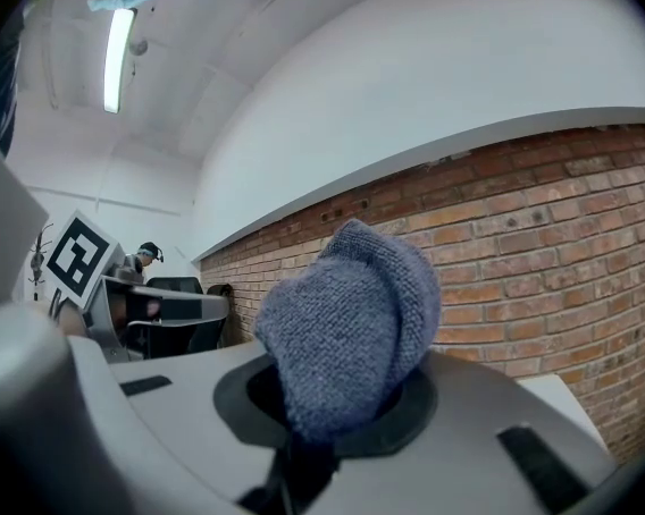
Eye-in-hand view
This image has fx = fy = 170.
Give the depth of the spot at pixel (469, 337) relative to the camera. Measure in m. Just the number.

0.37

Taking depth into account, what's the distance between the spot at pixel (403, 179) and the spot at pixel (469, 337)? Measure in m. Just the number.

0.54

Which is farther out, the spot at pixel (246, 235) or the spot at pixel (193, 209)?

spot at pixel (193, 209)

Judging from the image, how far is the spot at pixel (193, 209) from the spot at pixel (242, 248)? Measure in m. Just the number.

1.91

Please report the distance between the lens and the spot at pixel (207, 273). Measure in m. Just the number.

1.96

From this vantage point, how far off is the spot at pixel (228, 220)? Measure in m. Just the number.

1.15

